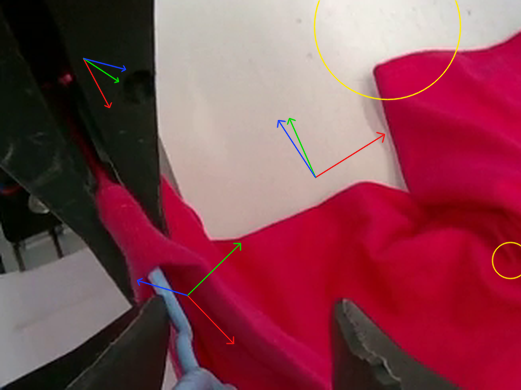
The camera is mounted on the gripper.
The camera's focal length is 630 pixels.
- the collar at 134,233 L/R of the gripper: left
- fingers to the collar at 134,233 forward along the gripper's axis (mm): 20
